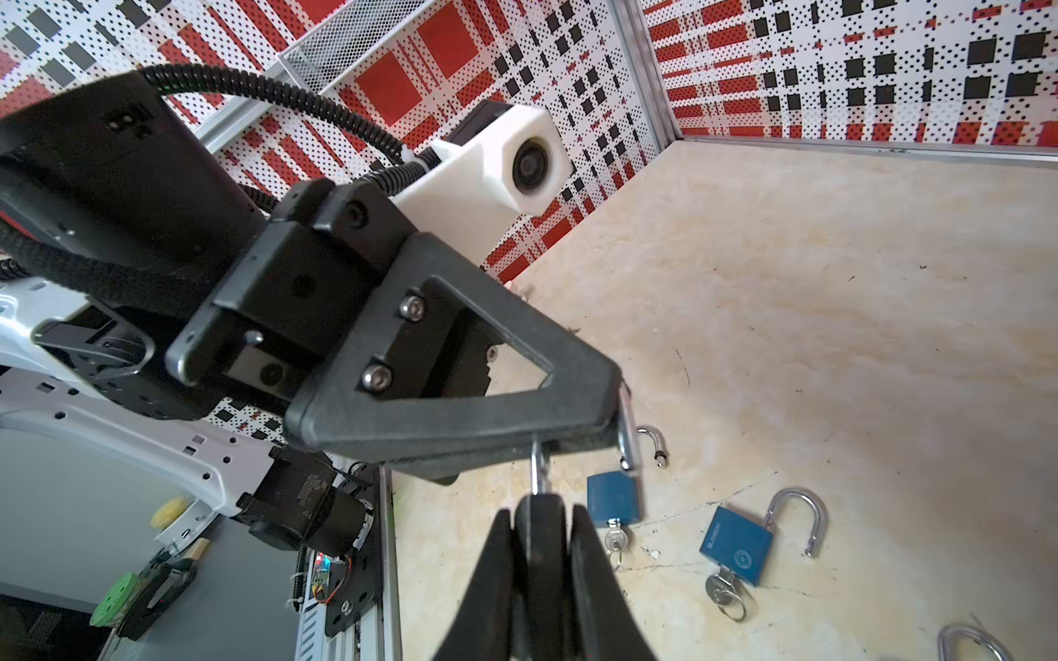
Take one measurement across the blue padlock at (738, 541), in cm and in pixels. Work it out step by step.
Actual size ≈ 3.4 cm
Edge pixels: (726, 566), (750, 520)
Apparent size = √((750 - 726)² + (566 - 520)²) = 52 px
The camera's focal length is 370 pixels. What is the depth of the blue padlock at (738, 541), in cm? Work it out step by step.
Distance = focal length · actual size / apparent size = 370 · 3.4 / 52 = 24.2 cm
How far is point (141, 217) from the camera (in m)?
0.121
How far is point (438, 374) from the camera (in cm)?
12.5
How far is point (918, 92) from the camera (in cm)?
41.2
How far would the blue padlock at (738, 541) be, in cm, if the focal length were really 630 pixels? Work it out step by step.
Distance = focal length · actual size / apparent size = 630 · 3.4 / 52 = 41.2 cm
